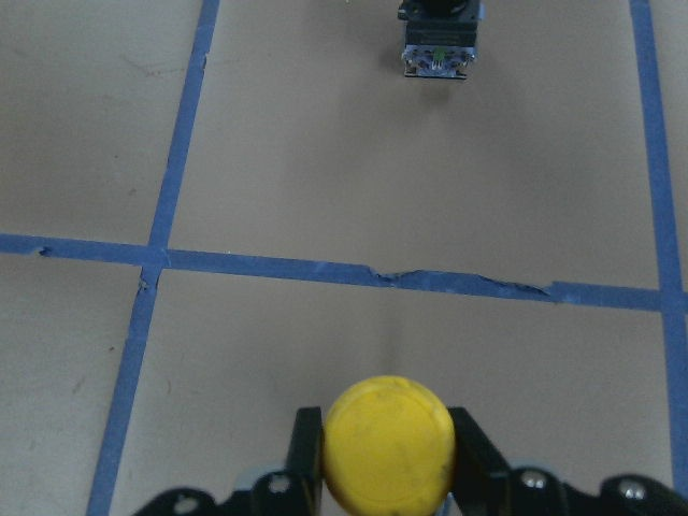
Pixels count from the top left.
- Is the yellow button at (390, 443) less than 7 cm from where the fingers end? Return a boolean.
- True
